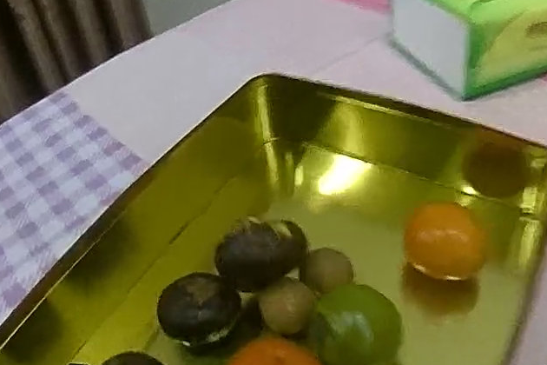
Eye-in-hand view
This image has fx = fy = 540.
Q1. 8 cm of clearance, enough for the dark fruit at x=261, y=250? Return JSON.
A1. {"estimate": true}

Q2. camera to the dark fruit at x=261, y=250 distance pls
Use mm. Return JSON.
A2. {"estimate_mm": 223}

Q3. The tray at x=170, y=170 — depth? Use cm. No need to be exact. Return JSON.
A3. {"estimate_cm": 26}

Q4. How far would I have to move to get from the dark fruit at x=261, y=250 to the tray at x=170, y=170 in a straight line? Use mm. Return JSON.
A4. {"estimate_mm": 70}

